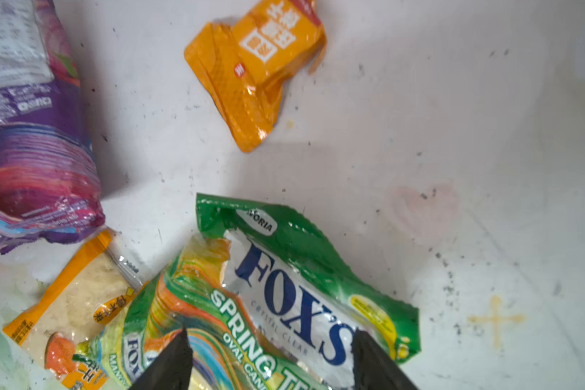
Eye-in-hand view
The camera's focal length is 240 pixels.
<question>Working right-to-left across the frame, which of the purple grape pouch and the orange packet at x=243, y=59 gets handled last, the purple grape pouch or the orange packet at x=243, y=59?</question>
<answer>The purple grape pouch</answer>
<question>Suppose the purple grape pouch is slid to the right in the camera's view while the gripper stays still. Relative to the gripper, is the purple grape pouch moving toward it or away from it?</question>
<answer>Toward it</answer>
<question>Starting a slow downward pan at the top of the picture, which would a viewer see before the other: the purple grape pouch or the orange packet at x=243, y=59?</question>
<answer>The orange packet</answer>
